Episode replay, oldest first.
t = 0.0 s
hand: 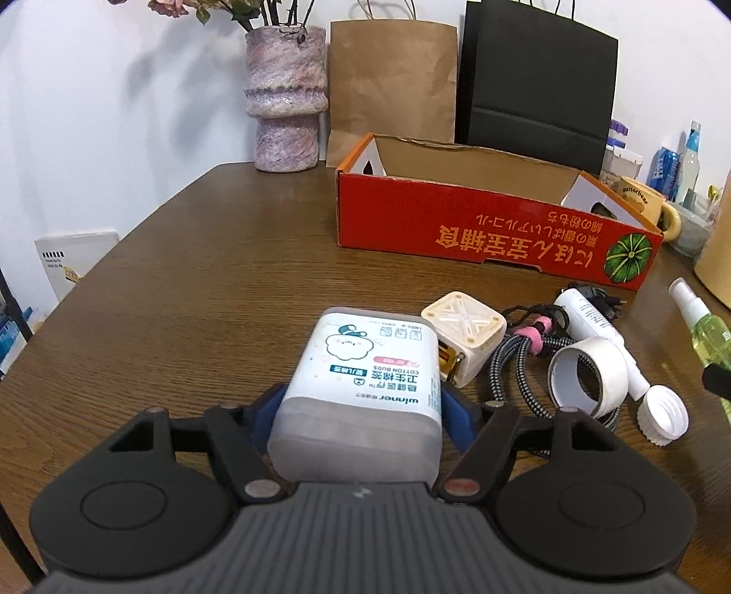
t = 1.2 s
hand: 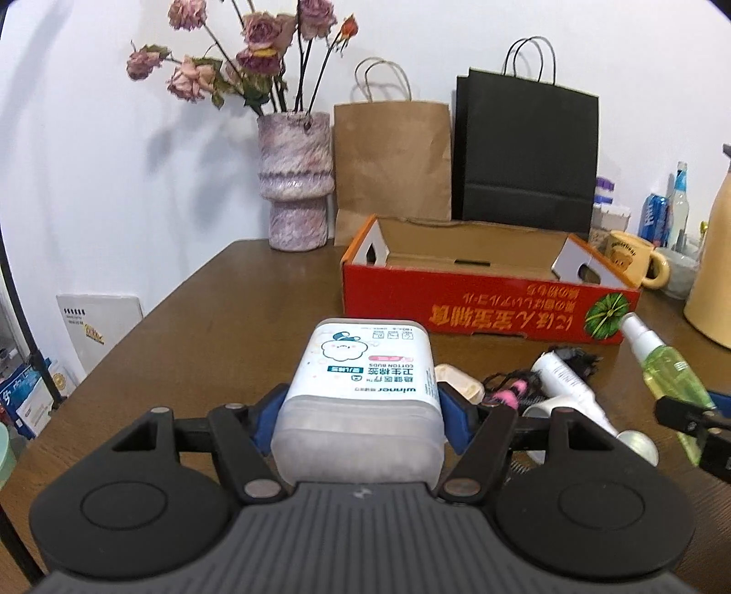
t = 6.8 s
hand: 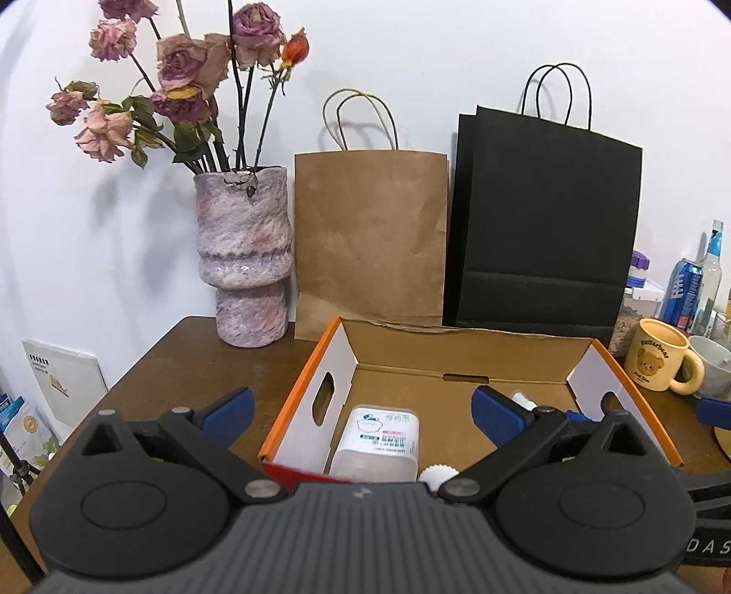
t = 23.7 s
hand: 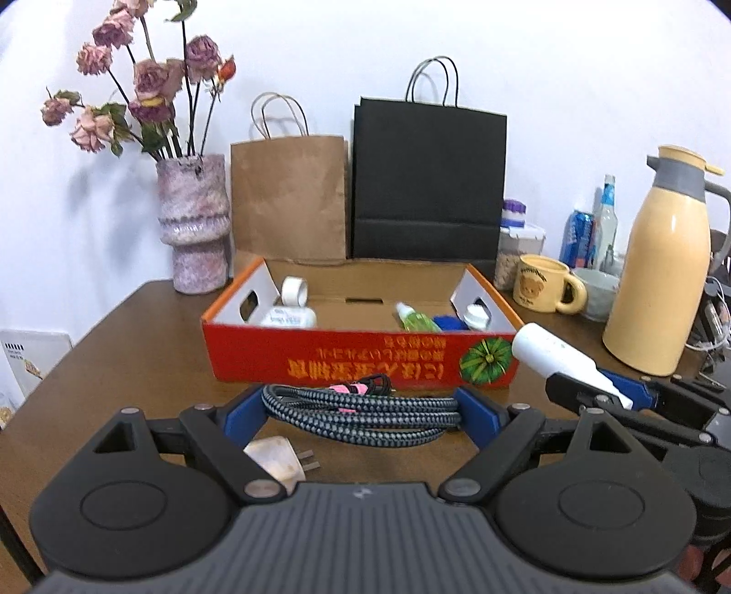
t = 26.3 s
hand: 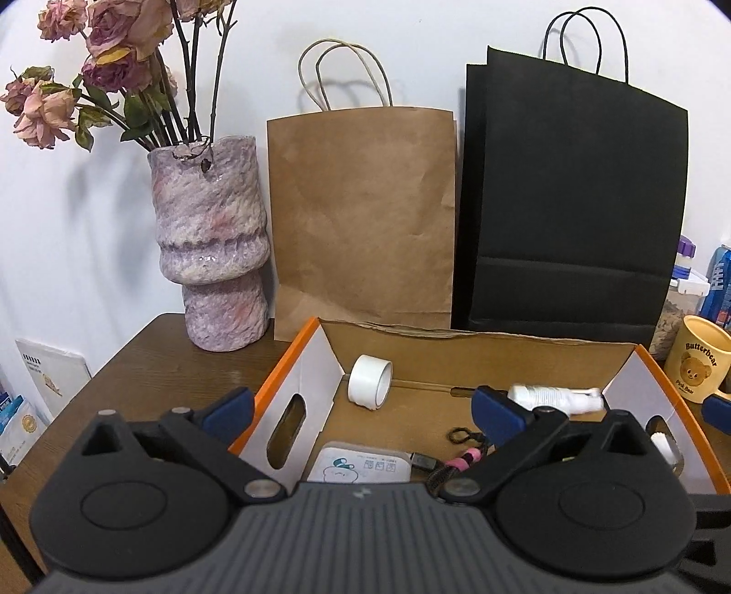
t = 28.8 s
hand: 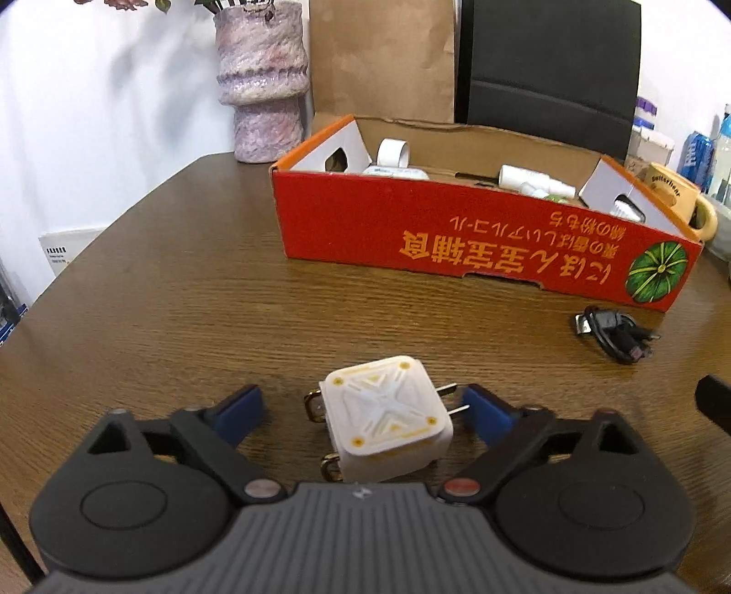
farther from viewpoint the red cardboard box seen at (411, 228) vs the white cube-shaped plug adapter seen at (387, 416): The red cardboard box.
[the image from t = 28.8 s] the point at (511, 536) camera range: 43 mm.
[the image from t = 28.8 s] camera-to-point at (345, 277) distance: 237 mm.
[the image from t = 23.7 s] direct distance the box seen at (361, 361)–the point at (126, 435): 262 mm.
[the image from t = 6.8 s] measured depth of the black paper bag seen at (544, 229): 371 mm.
